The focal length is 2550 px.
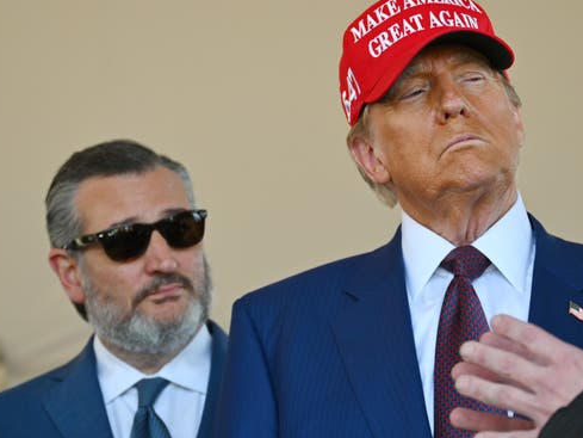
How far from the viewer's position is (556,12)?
33.5 feet

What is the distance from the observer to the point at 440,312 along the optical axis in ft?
15.8

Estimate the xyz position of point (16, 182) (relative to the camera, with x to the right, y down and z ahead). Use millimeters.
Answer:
(-1166, -157, 10822)

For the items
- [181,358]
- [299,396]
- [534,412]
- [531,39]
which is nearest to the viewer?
[534,412]

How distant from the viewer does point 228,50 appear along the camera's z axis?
1064cm

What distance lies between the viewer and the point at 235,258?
419 inches

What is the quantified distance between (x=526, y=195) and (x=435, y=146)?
5.29 m

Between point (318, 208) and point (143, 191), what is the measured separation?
3547mm

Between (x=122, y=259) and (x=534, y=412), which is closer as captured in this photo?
(x=534, y=412)

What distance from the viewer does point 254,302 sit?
5119mm

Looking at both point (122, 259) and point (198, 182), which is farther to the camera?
point (198, 182)

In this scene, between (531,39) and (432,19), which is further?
(531,39)

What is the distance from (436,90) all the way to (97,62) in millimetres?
5938

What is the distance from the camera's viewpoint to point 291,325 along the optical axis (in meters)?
4.98

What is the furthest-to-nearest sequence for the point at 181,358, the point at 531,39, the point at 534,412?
the point at 531,39
the point at 181,358
the point at 534,412

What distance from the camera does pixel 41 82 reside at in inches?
426

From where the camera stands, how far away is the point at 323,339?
4.91m

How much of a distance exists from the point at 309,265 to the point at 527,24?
4.43 feet

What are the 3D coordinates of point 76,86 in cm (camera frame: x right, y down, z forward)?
(-91, -56, 1079)

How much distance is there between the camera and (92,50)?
10793 mm

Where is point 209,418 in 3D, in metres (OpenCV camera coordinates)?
(-0.20, 0.49, 6.30)

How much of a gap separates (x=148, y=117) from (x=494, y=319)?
23.4ft

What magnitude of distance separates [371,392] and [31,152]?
247 inches
